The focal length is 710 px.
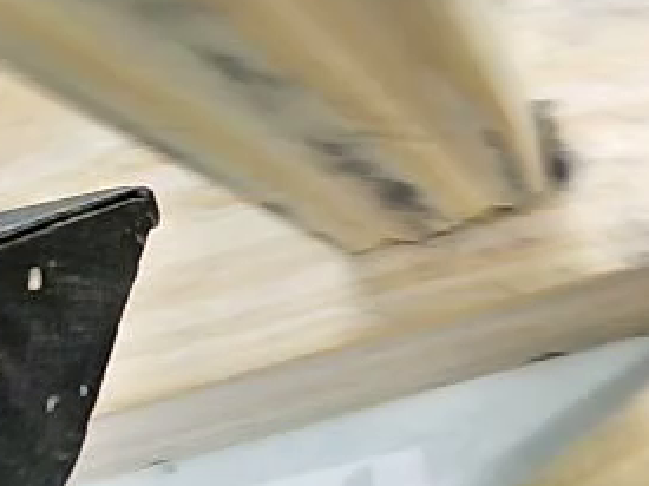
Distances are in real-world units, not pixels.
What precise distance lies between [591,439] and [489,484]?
0.84 inches

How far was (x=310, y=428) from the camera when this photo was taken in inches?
5.77

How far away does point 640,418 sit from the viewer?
0.106m

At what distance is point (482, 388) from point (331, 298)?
0.105ft

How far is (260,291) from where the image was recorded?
0.134 metres

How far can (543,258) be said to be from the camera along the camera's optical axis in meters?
0.108

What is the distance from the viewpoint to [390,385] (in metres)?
0.135

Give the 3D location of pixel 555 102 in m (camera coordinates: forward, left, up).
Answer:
(0.115, -0.039, 0.024)

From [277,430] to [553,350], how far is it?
0.057 meters

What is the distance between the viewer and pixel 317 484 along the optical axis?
140mm

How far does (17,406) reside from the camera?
8.2 centimetres

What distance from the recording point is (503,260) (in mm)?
112

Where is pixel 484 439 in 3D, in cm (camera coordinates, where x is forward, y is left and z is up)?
(12.5, -2.8, -3.4)

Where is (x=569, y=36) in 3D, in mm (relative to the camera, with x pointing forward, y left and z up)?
(118, -43, 36)

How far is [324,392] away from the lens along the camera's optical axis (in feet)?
0.447
